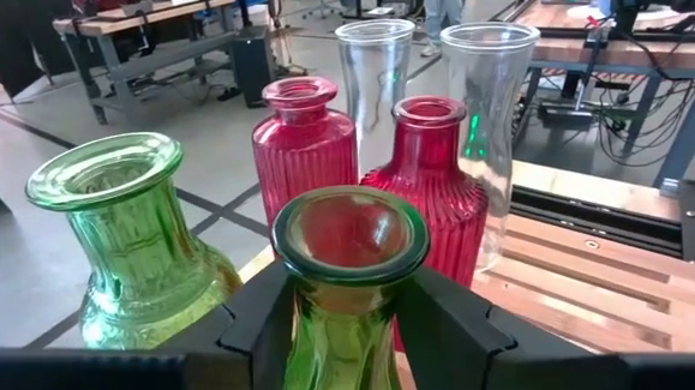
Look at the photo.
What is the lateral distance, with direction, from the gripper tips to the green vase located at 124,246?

Should be 73 mm left.

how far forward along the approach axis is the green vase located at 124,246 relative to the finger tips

Something like 19 mm.

